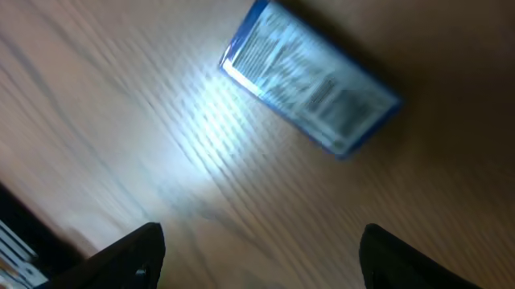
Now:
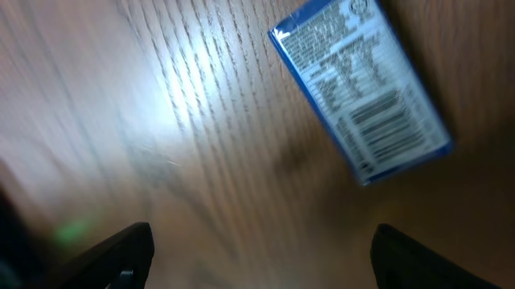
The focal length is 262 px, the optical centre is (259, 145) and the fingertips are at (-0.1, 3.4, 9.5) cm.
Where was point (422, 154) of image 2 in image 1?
[378, 118]
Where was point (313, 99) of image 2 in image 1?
[271, 105]
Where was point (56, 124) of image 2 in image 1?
[104, 190]
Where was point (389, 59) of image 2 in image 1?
[314, 52]
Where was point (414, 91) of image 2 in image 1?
[345, 69]
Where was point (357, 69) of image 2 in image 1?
[294, 69]
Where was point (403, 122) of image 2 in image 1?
[349, 97]
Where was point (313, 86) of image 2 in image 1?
[266, 94]
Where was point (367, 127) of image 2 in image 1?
[322, 110]
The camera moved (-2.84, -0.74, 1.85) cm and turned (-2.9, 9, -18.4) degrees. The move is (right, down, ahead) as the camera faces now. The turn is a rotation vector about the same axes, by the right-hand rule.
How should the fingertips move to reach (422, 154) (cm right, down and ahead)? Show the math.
Same point in image 1: (378, 118)
Lens distortion: small
With the camera's turn undone = (378, 118) rotated by (2.9, -9, 18.4) degrees = (336, 137)
Parallax in x = 336 - 422 = -86 px
Pixels from centre = 336 - 259 = 77 px
Depth = (focal length * move right - pixels from centre * move ahead) / parallax = (262 * (-2.84) - 77 * 1.85) / (-86) = (-744.08 - 142.45) / (-86) = -886.53 / (-86) = 10.3 cm
Right of the camera = (x - centre x) * depth / focal length = (422 - 259) * 10.3 / 262 = 6.4 cm
Down from the camera = (y - centre y) * depth / focal length = (154 - 145) * 10.3 / 262 = 0.4 cm
Offset = (right, down, depth) - fingertips = (6.4, 0.4, 10.3) - (-0.1, 3.4, 9.5) = (6.5, -3.0, 0.8) cm
Between the fingers? no
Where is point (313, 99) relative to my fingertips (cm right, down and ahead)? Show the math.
Same point in image 1: (271, 105)
Lens distortion: small
With the camera's turn undone = (271, 105) rotated by (2.9, -9, 18.4) degrees = (245, 91)
Parallax in x = 245 - 313 = -68 px
Pixels from centre = 245 - 259 = -14 px
Depth = (focal length * move right - pixels from centre * move ahead) / parallax = (262 * (-2.84) - (-14) * 1.85) / (-68) = (-744.08 - (-25.9)) / (-68) = -718.18 / (-68) = 10.6 cm
Right of the camera = (x - centre x) * depth / focal length = (313 - 259) * 10.6 / 262 = 2.2 cm
Down from the camera = (y - centre y) * depth / focal length = (99 - 145) * 10.6 / 262 = -1.9 cm
Offset = (right, down, depth) - fingertips = (2.2, -1.9, 10.6) - (-0.1, 3.4, 9.5) = (2.3, -5.3, 1.1) cm
Between the fingers? no
